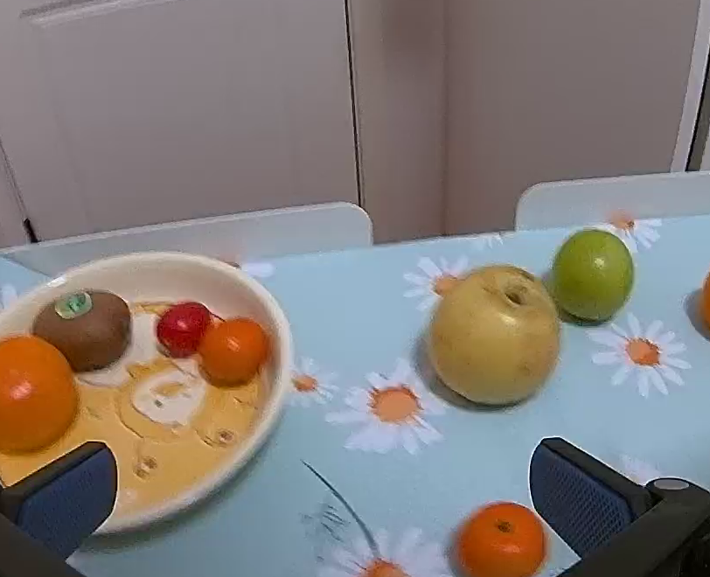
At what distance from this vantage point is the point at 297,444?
0.326 m

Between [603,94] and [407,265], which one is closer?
[407,265]

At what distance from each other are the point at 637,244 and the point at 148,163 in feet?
3.629

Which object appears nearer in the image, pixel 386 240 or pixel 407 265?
pixel 407 265

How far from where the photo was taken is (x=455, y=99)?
1249 mm

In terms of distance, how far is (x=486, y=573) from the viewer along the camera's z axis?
24.8cm

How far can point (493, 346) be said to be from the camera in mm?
309

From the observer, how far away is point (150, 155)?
51.20 inches

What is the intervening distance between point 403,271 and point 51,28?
1.031 m

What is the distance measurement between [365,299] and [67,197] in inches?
44.91

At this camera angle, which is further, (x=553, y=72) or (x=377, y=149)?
(x=377, y=149)

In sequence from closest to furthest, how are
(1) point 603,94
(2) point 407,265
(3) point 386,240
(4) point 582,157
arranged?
(2) point 407,265, (1) point 603,94, (4) point 582,157, (3) point 386,240

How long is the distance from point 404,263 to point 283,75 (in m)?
0.914

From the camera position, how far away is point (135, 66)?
1174 mm

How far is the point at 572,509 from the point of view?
11.8cm

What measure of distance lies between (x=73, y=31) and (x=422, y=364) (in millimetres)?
1079

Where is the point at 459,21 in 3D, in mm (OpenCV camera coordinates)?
(193, -484, 1105)

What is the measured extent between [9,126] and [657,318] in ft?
4.181

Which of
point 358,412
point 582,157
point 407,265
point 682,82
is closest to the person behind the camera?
point 358,412

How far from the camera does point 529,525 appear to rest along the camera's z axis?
0.254 metres

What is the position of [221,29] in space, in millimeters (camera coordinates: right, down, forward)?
(-249, -494, 1155)

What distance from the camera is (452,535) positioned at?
0.281 meters

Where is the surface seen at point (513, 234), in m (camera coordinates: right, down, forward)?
(0.112, -0.038, 0.449)
